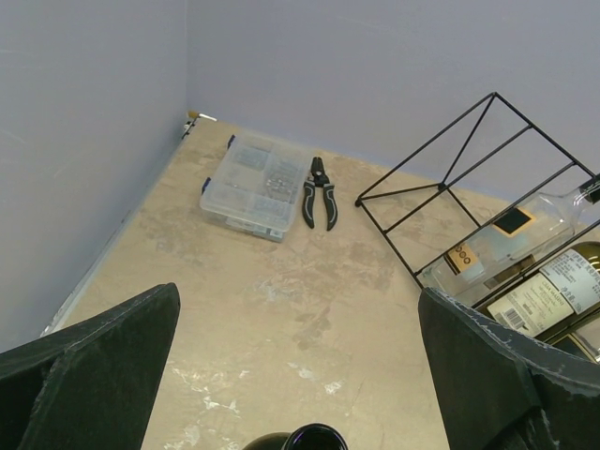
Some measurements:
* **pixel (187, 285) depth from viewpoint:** 540 millimeters.
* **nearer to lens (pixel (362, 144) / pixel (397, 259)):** Pixel (397, 259).
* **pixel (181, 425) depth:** 428 millimeters.
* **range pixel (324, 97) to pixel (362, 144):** 118 millimeters.
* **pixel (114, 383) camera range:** 103 millimeters.
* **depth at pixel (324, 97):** 731 millimeters.
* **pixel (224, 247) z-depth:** 591 millimeters.
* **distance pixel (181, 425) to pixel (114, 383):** 376 millimeters.
